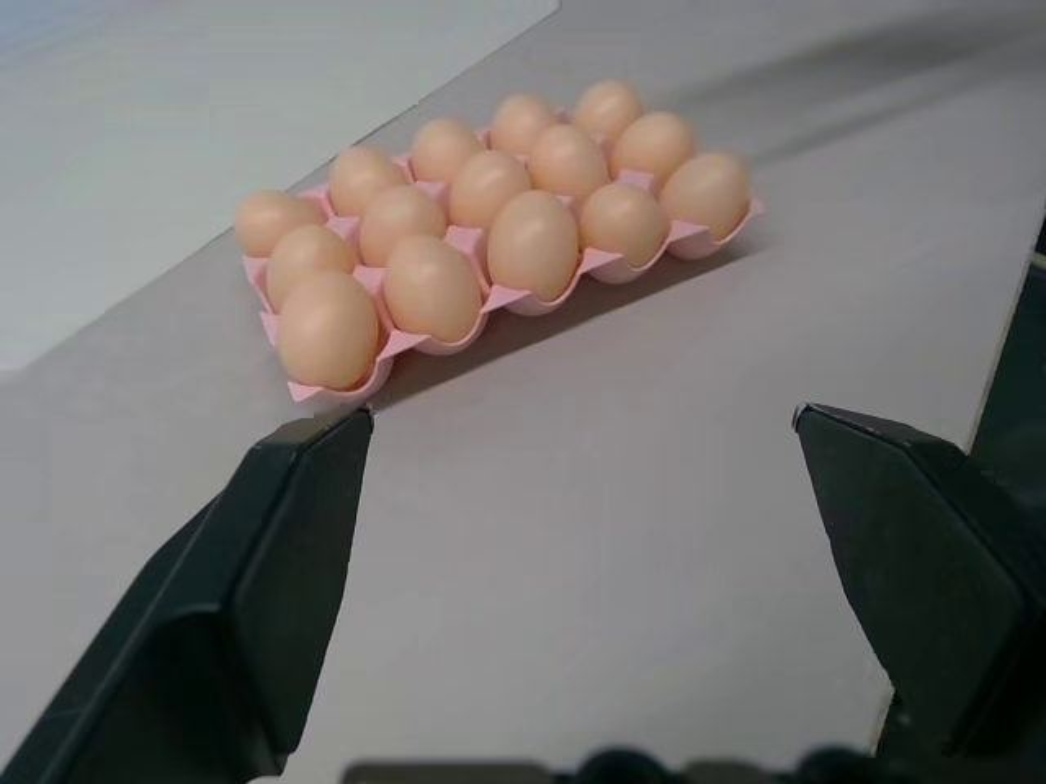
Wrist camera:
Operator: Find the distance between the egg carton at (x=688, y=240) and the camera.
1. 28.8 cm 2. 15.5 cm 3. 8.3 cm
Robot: 1
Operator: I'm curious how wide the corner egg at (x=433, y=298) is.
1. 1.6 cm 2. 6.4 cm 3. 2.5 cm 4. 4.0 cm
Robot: 4
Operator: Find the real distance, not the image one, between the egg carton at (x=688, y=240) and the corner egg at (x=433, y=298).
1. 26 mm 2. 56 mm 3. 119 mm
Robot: 3
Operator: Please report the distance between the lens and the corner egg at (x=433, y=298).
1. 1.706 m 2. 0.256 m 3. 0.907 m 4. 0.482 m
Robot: 2
